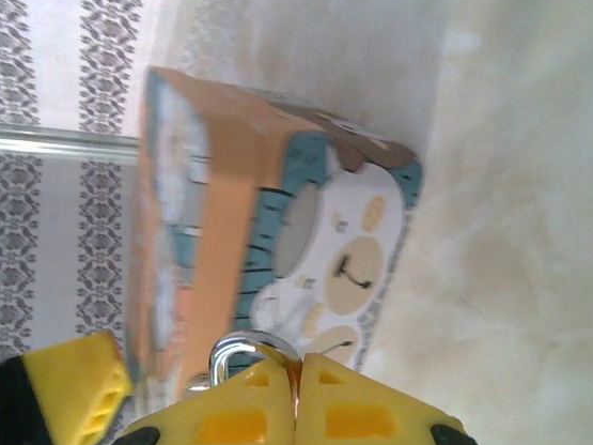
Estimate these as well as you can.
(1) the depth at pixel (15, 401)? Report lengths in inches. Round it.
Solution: Its depth is about 8 inches.
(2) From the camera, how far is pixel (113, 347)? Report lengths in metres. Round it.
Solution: Its depth is about 0.19 metres.
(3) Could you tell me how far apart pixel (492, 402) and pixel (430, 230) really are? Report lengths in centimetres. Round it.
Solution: Best guess: 5 centimetres.
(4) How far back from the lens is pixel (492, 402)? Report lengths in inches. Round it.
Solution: I'd say 4 inches.
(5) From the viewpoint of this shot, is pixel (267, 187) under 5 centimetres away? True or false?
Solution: False
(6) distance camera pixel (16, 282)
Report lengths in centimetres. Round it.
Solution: Depth: 66 centimetres.
